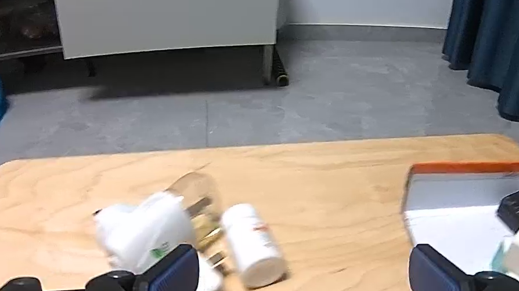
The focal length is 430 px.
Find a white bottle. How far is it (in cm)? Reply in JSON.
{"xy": [252, 247], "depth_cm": 27.8}
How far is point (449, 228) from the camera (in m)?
0.34
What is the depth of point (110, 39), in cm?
104.5
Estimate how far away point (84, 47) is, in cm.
104.0
